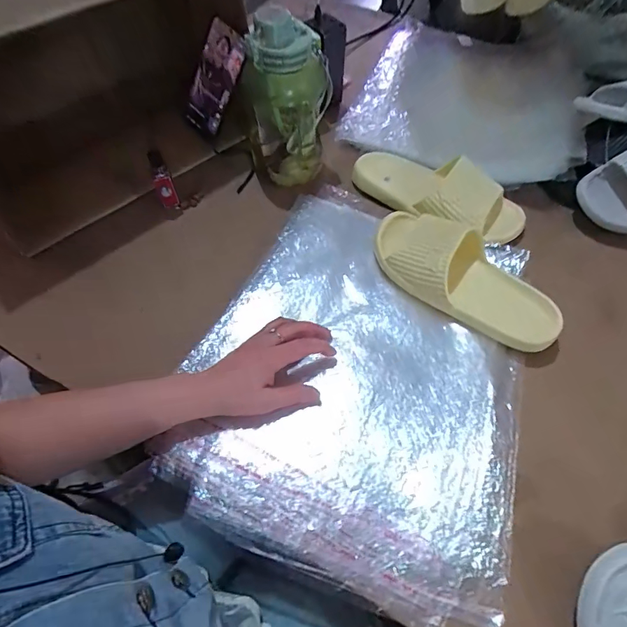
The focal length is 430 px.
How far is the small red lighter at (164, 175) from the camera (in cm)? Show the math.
Edge pixels: (151, 149), (172, 209)
Actual size parallel to the image plane ~ 8.7 cm
Size in the image = sqrt((172 - 151)**2 + (209 - 149)**2) = 64 px
Depth = focal length * actual size / size in the image = 430 * 8.7 / 64 = 58.5 cm
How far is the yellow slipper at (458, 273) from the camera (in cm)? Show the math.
Edge pixels: (378, 229), (562, 328)
Actual size parallel to the image plane ~ 25.2 cm
Size in the image = sqrt((562 - 378)**2 + (328 - 229)**2) = 209 px
Depth = focal length * actual size / size in the image = 430 * 25.2 / 209 = 51.8 cm
